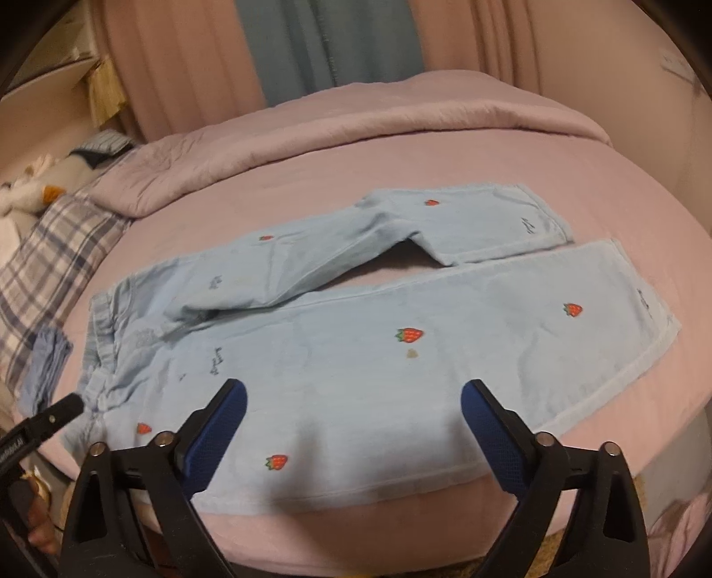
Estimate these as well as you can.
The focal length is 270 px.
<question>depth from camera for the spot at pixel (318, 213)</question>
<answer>36.6 cm</answer>
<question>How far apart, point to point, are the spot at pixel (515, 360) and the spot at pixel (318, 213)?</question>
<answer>30.7 cm</answer>
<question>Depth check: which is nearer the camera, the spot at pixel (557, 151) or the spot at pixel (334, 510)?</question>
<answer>The spot at pixel (334, 510)</answer>
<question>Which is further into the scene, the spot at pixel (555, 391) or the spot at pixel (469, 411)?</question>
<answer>The spot at pixel (555, 391)</answer>
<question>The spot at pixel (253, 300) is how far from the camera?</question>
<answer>24.4 cm</answer>
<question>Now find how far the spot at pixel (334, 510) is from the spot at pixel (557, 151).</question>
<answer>69.9 cm</answer>
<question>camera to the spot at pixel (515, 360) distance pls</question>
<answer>16.9 cm</answer>
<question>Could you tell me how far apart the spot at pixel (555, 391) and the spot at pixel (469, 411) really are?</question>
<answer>10.2 cm</answer>
